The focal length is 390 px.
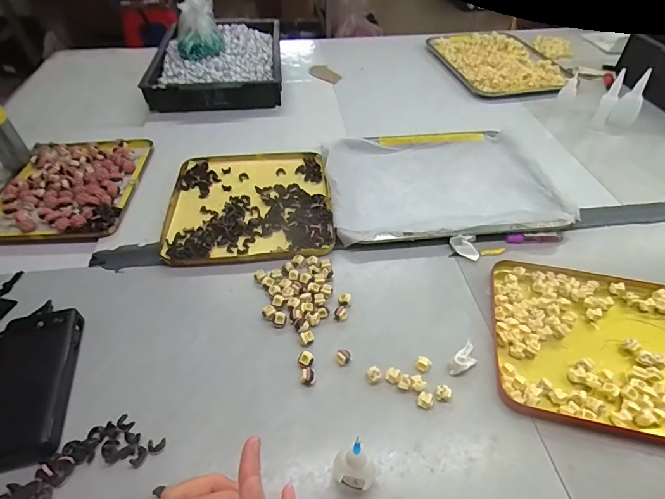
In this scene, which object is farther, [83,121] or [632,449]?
[83,121]

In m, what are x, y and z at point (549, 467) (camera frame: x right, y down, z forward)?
(0.200, 0.201, 0.359)

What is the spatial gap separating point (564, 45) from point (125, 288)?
3.896ft

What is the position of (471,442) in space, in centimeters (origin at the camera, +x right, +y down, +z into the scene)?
(13.2, 18.4, 37.1)

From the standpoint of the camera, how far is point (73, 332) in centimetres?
42.8

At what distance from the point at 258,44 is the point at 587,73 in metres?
0.790

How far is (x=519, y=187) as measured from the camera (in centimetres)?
62.0

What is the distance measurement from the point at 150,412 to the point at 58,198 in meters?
0.396

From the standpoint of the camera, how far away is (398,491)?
344 millimetres

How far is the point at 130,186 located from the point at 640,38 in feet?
3.498

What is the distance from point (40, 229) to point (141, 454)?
1.262 feet

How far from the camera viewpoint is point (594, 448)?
36.8cm

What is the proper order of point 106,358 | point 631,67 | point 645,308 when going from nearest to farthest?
point 106,358 < point 645,308 < point 631,67

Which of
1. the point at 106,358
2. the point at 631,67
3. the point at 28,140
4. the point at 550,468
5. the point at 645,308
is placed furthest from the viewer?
the point at 631,67

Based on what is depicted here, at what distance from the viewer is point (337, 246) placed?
1.754 ft

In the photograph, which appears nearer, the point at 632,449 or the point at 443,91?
the point at 632,449

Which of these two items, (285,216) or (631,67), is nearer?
(285,216)

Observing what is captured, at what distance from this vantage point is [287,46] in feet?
3.451

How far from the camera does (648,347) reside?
0.441 metres

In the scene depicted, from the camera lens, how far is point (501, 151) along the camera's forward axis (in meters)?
0.680

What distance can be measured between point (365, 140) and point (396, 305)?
0.342 metres

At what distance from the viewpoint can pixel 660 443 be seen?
0.370 m

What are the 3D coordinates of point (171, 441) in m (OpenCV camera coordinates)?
(-0.153, 0.182, 0.370)
